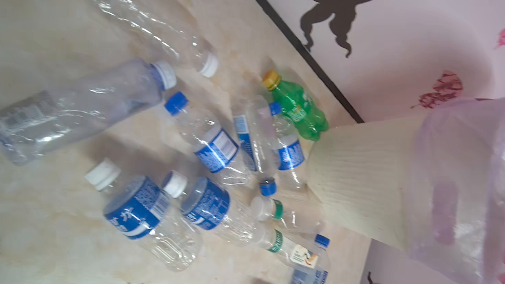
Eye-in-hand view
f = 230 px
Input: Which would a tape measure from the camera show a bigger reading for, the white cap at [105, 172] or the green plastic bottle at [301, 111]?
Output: The green plastic bottle
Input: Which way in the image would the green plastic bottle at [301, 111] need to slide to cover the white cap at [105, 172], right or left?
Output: Left
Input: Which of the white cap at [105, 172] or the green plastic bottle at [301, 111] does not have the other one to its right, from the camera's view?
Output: The green plastic bottle
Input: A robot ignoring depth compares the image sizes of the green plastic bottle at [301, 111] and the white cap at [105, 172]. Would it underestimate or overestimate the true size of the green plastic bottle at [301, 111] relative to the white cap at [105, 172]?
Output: Underestimate
